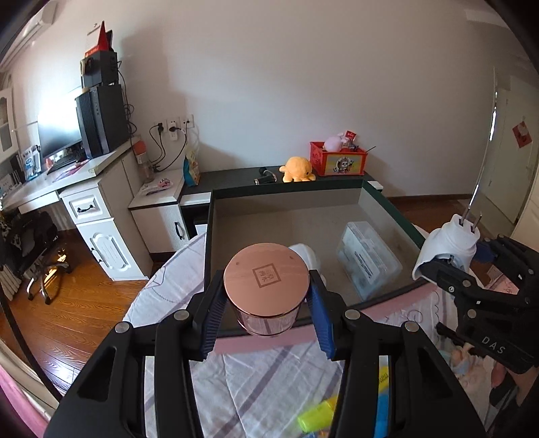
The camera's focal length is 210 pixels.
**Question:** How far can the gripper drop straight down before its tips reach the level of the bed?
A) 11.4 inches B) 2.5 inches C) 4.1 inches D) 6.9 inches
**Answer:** C

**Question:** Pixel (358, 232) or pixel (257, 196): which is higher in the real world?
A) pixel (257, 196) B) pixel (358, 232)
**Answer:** B

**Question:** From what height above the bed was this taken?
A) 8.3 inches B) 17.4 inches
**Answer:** A

